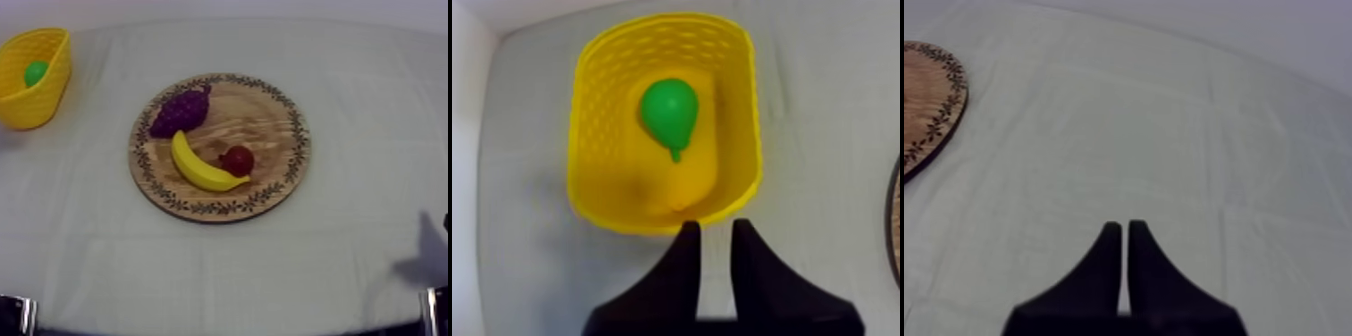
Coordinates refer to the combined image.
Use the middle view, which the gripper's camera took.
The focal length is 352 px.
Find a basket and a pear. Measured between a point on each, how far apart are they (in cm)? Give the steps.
Basket: at (592, 113), depth ≈ 37.8 cm
Pear: at (668, 108), depth ≈ 38.4 cm
Gap across the image ≈ 8.7 cm
Depth gap = 38.4 − 37.8 = 0.6 cm
Straight-line distance = √(gap across the image² + depth gap²) = √(8.7² + 0.6²) = 8.7 cm
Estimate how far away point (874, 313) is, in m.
0.375
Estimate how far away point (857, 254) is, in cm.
39.3
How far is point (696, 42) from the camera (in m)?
0.386
